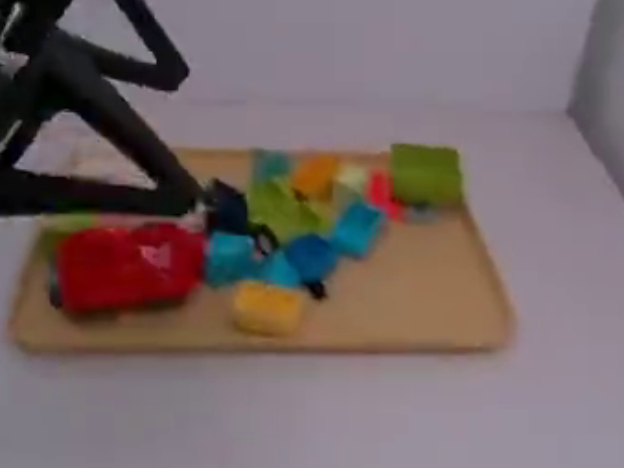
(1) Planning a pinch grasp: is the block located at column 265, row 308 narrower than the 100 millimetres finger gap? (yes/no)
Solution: yes
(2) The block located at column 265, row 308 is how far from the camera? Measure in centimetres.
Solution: approximately 52.3 centimetres
